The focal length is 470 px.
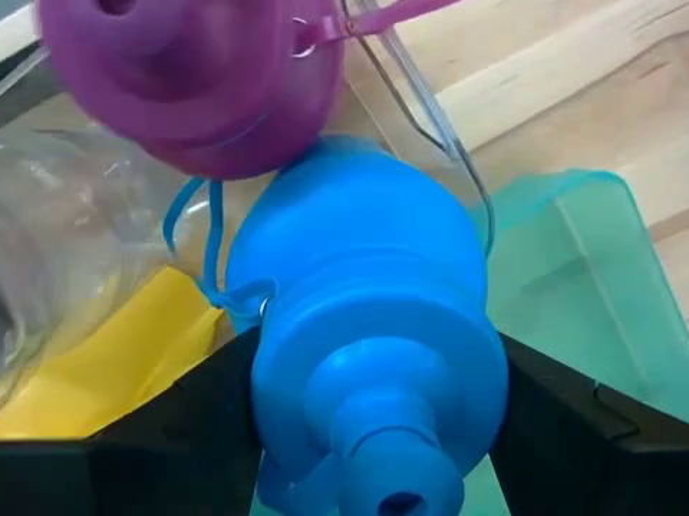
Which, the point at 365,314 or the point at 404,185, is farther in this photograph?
the point at 404,185

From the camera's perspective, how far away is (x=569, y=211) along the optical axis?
0.289m

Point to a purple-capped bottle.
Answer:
(198, 72)

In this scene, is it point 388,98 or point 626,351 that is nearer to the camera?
point 388,98

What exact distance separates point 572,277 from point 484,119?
0.118m

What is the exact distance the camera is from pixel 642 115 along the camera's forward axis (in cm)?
27.4

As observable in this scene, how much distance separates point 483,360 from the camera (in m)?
0.079

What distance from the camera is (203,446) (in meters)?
0.060

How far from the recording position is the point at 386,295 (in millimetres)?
75

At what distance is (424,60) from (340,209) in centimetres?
18.4

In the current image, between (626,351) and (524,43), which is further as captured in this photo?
(626,351)

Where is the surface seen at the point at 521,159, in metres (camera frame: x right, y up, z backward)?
(0.105, 0.058, -0.279)

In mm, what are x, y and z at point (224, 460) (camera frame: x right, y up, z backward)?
(-18, -30, -68)

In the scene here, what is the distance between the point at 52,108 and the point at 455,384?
0.912ft

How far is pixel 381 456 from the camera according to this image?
0.061 meters

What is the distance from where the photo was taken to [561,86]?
26.8 cm

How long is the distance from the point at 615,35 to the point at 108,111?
27.7cm

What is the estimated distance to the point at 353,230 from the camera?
10.7 cm
